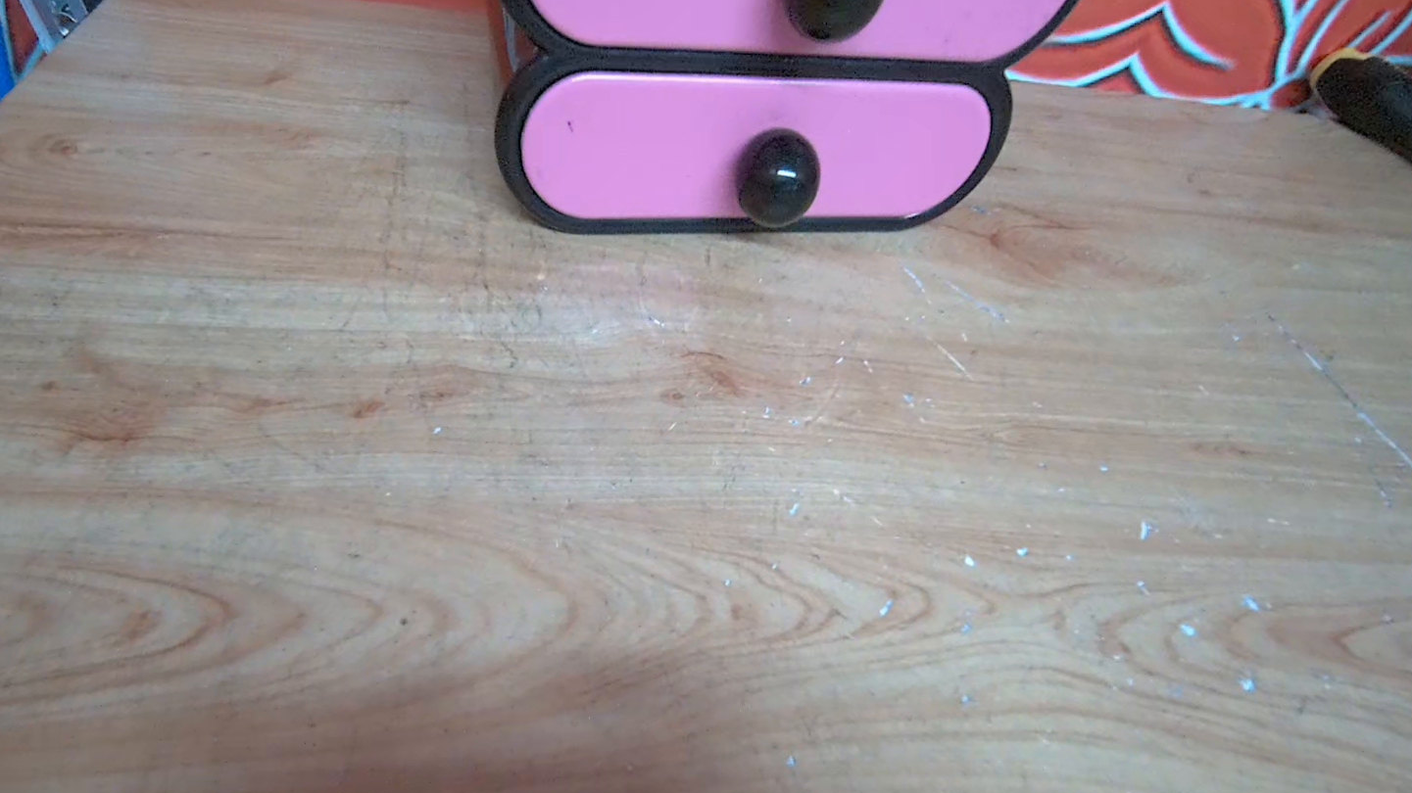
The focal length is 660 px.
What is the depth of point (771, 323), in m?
0.245
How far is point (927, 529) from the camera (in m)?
0.200
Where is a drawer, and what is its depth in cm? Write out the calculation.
Pixel: (756, 147)
Edges: (498, 144), (992, 157)
Size in the image = √((992 − 498)² + (157 − 144)²) = 494 px
Physical size ≈ 19.3 cm
Depth = focal length × physical size ÷ size in the image = 660 × 19.3 ÷ 494 = 25.8 cm
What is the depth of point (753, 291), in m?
0.254
